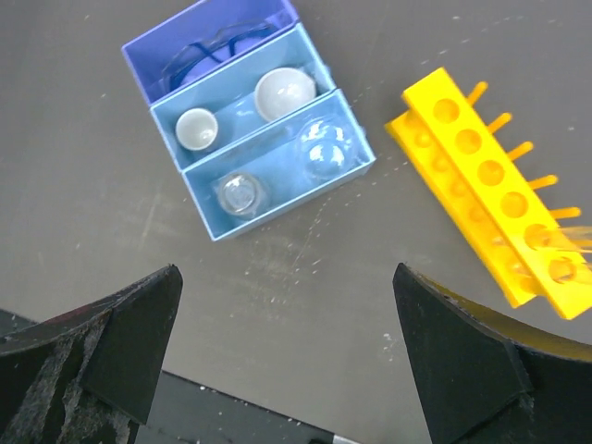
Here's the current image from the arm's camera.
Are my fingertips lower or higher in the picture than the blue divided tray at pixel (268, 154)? In the picture, the fingertips appear lower than the blue divided tray at pixel (268, 154).
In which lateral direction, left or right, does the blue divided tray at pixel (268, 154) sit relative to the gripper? For alignment with the blue divided tray at pixel (268, 154), the direction of travel is left.
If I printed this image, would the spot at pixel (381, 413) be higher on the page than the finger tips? No.
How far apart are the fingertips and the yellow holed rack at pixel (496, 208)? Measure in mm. The yellow holed rack at pixel (496, 208) is located 226 millimeters from the end effector's fingertips.
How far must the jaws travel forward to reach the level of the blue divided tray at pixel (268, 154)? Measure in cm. To be level with the blue divided tray at pixel (268, 154), the gripper must still advance 24.5 centimeters.
